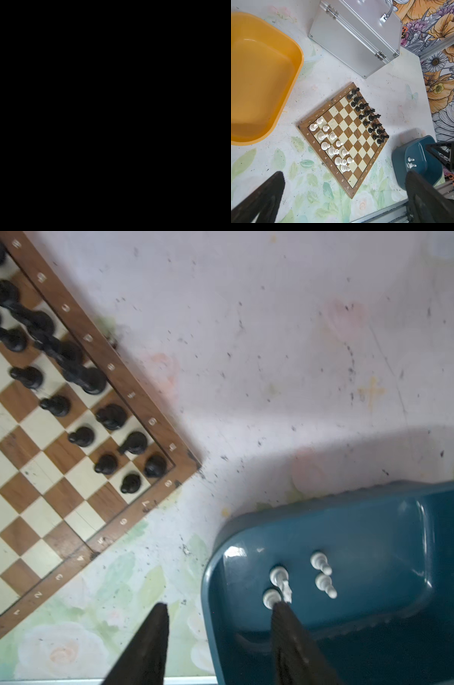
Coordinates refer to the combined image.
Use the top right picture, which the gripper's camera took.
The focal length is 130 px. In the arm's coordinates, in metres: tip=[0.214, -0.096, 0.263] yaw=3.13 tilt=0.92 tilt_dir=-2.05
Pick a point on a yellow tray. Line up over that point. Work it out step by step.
Yellow tray: pixel (235, 77)
Spot straight below the gripper: (290, 161)
Gap right in the picture: about -0.137 m
Gap up in the picture: about 0.167 m
Picture right, in the arm's axes = (cos(yaw), sin(yaw)) = (cos(3.13), sin(3.13)) = (-1.000, 0.012)
Picture up, in the arm's axes = (-sin(yaw), cos(yaw)) = (-0.012, -1.000)
Move = gap right * picture right + gap up * picture up = -0.137 * (-1.000, 0.012) + 0.167 * (-0.012, -1.000) = (0.135, -0.169) m
Goal = tip + move = (0.214, -0.096) + (0.135, -0.169) = (0.349, -0.265) m
Length of the move = sqrt(0.135^2 + (-0.169)^2) = 0.216 m
Already lined up (within 0.02 m)? 0.216 >= 0.02, so no
